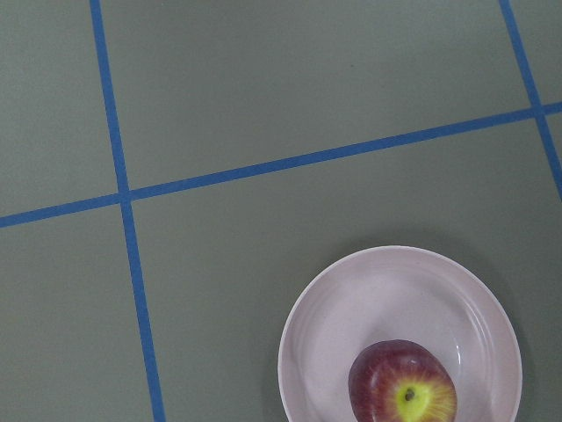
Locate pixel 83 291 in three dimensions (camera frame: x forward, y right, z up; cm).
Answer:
(37.1, -18.0, -7.2)

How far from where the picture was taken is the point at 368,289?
36.2 centimetres

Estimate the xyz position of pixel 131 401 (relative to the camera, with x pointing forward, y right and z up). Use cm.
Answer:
(35.8, -13.2, -16.6)

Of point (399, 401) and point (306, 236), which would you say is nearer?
point (399, 401)

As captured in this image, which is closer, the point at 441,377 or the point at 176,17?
the point at 441,377

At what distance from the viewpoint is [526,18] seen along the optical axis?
1.313ft

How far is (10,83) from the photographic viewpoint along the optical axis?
0.40 metres

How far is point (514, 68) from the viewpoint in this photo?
39.4 cm

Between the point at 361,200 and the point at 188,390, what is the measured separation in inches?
9.06

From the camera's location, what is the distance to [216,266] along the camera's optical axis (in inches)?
14.68

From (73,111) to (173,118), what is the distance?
0.10 m

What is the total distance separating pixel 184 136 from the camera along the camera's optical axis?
15.34 inches

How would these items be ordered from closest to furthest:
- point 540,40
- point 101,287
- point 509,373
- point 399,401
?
point 399,401, point 509,373, point 101,287, point 540,40

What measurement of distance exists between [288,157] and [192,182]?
0.305 ft

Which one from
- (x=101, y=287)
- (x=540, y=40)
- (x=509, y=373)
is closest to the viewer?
(x=509, y=373)

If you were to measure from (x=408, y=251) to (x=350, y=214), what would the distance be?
6.2 cm

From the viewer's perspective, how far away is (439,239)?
0.37 m

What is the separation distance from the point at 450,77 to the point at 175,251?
30.9 centimetres

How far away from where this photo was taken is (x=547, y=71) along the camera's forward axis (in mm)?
392

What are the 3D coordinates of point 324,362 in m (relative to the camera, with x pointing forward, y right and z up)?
(0.355, 0.038, -0.130)

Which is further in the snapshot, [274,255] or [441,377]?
[274,255]

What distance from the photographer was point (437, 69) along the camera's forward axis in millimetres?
395

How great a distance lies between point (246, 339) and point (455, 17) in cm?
37.0
